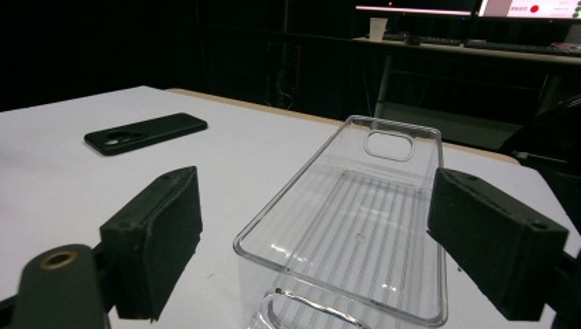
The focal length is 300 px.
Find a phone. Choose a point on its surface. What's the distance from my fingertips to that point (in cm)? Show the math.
Where the fingertips would meet: pixel (313, 181), depth ≈ 11.2 cm
Phone: pixel (145, 132), depth ≈ 43.7 cm
Ahead = object depth - fingertip depth = 43.7 - 11.2 = 32.5 cm
Right of the fingertips ≈ -22.1 cm
Down from the fingertips ≈ -5.3 cm
Distance = √(ahead² + right² + down²) = √(32.5² + (-22.1)² + (-5.3)²) = 39.7 cm
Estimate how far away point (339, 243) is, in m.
0.259
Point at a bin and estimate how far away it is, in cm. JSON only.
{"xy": [356, 226], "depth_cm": 28.1}
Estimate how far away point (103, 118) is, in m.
0.502
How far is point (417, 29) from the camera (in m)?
1.800
